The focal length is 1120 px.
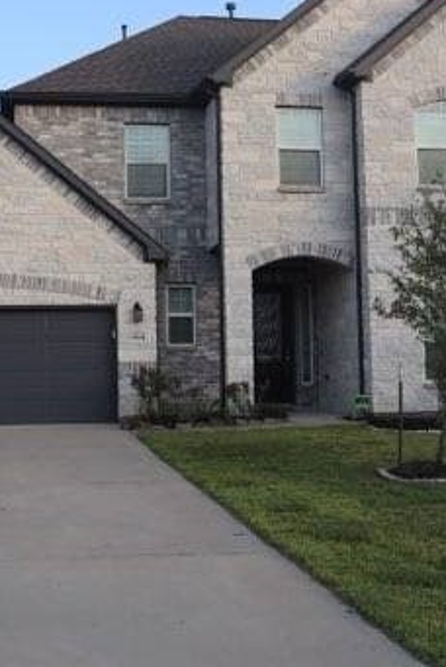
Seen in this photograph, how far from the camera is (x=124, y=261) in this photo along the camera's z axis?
2033 cm

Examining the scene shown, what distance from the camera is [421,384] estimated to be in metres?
21.1

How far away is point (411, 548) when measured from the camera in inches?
341

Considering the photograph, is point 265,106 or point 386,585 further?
point 265,106

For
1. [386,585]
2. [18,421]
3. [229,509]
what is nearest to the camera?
[386,585]

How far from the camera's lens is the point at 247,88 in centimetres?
2107

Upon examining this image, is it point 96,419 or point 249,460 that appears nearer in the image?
point 249,460

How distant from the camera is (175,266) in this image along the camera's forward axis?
22.0m

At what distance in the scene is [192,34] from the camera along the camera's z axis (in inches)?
987

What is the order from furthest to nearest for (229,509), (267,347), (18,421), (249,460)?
(267,347), (18,421), (249,460), (229,509)

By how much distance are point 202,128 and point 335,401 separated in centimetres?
614

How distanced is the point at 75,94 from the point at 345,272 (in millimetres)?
6373

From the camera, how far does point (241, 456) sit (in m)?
14.8

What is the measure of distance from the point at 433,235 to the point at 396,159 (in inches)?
340

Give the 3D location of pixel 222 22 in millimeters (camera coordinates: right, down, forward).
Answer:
(-20, -7351, 25986)

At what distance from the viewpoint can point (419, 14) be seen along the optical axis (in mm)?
21130

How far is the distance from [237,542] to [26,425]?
11351 mm

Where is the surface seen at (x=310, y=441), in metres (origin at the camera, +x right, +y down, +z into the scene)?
(1.30, 1.60, 16.88)

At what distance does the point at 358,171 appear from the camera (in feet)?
69.6

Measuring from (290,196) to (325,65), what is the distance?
8.89 ft

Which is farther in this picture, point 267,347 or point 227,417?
point 267,347

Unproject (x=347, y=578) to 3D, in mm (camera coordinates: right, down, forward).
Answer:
(833, 1637, 7646)

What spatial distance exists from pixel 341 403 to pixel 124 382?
4.59 meters
